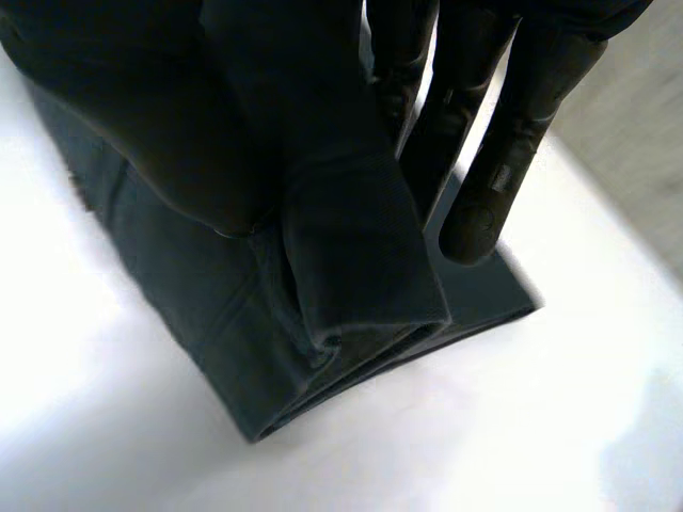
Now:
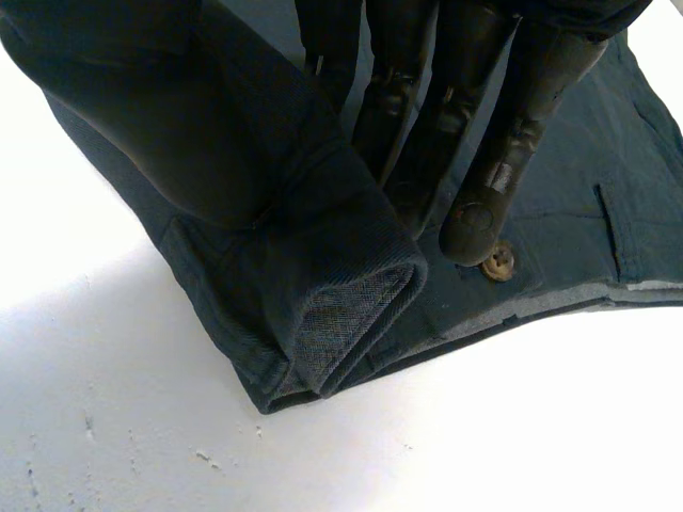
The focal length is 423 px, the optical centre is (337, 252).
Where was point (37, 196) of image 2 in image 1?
out of view
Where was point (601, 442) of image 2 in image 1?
out of view
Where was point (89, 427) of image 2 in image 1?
out of view
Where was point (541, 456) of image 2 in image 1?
out of view
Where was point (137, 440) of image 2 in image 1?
out of view
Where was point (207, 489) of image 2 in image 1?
out of view
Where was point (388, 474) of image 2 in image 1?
out of view
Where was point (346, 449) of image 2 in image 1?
out of view
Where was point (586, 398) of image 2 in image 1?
out of view
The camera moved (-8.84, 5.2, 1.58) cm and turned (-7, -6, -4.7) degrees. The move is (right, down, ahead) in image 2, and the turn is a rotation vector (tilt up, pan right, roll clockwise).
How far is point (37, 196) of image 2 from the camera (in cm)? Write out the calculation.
Same point in image 1: out of view, so can't triangulate
Depth by eye ≈ 13.0 cm
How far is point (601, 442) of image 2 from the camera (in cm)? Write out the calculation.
Same point in image 1: out of view, so can't triangulate
Depth by eye ≈ 18.1 cm
